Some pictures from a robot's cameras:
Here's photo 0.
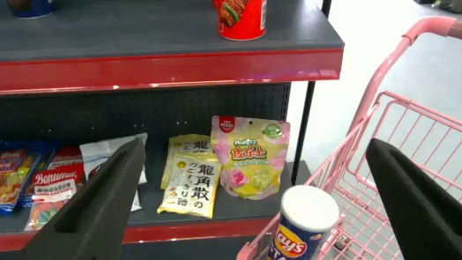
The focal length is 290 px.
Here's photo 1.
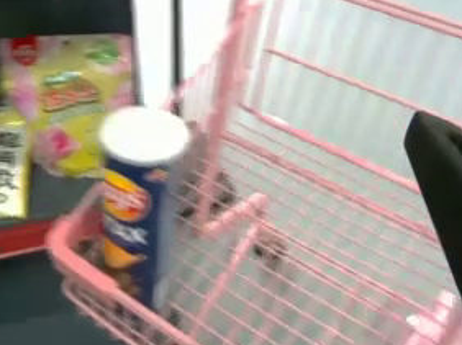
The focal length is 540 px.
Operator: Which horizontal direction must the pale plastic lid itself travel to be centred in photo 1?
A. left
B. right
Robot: B.
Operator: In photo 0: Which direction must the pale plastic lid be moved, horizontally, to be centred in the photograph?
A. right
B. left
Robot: B.
